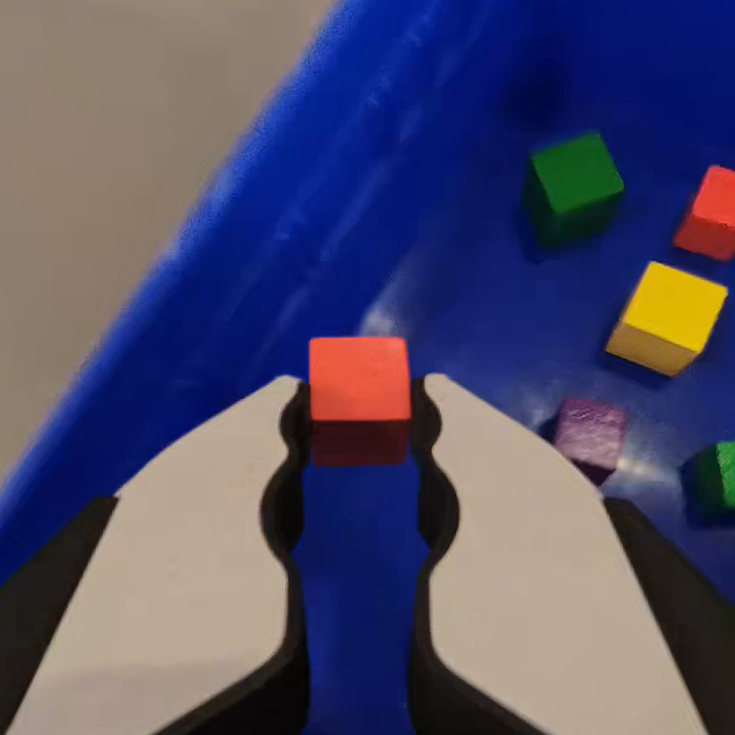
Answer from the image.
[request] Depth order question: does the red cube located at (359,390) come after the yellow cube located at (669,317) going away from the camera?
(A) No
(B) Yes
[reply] (A)
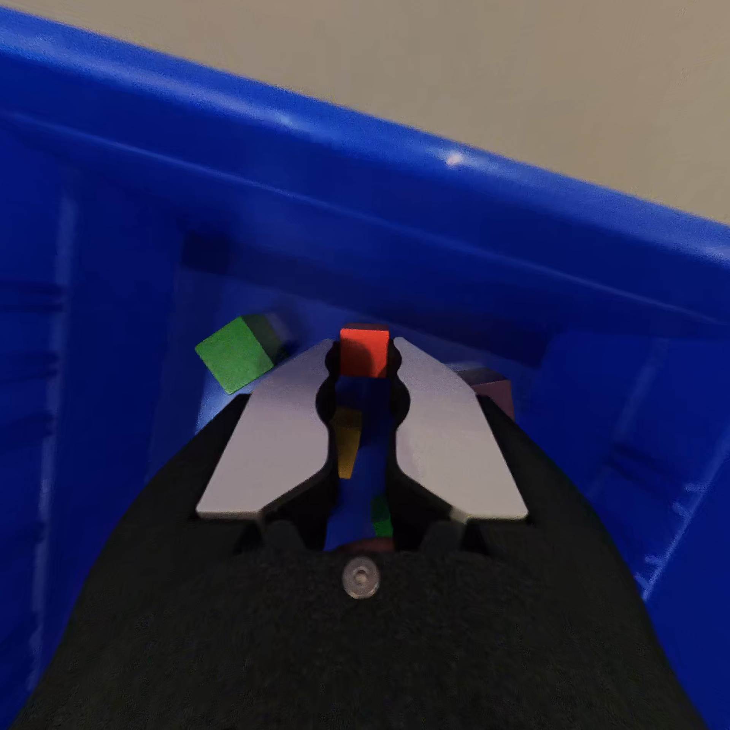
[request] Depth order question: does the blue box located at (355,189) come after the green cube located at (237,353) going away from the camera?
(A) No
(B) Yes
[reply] (A)
